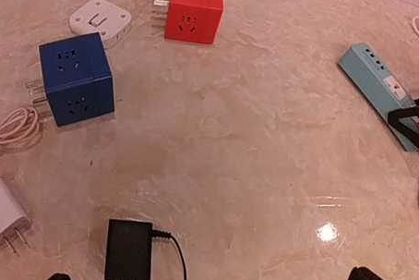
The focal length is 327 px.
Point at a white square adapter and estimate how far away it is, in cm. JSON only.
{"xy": [101, 19], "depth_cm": 34.8}
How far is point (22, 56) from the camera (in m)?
0.322
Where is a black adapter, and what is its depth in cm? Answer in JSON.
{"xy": [128, 249], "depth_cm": 23.0}
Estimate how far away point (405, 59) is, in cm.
46.7
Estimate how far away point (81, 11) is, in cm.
34.9
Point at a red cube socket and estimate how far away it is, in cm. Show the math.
Pixel: (194, 8)
Edge pixels: (168, 5), (221, 14)
Apparent span = sqrt((221 - 168)**2 + (14 - 5)**2) = 54 px
True span ~ 5.7 cm
Depth = focal length * true span / apparent span = 327 * 5.7 / 54 = 34.5 cm
